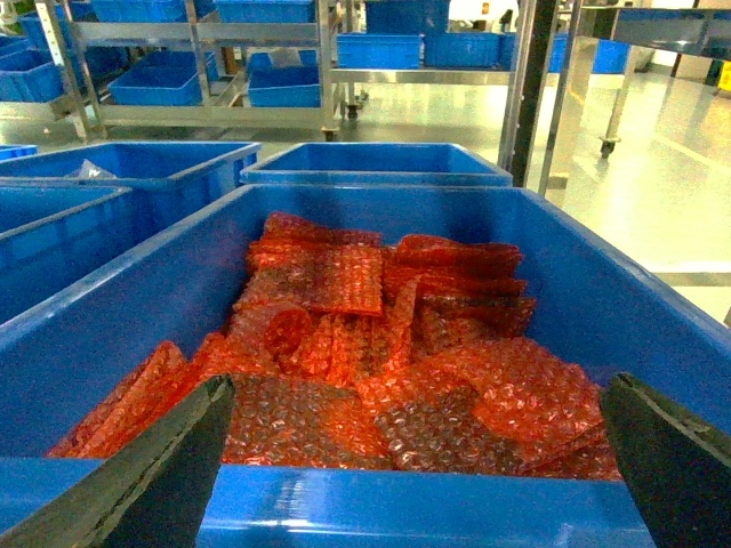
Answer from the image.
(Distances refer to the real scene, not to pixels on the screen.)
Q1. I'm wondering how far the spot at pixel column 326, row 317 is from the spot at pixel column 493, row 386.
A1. 16.3 cm.

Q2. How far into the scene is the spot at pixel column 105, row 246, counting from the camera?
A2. 50.8 cm.

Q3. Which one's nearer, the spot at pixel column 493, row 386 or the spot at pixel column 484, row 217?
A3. The spot at pixel column 493, row 386.

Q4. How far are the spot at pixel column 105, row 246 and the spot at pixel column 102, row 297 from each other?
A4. 28.0 cm.

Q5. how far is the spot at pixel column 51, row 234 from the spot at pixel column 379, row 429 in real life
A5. 36.9 cm.

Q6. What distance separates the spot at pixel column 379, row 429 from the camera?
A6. 26.7 cm.

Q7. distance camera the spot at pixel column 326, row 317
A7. 39.3 cm.

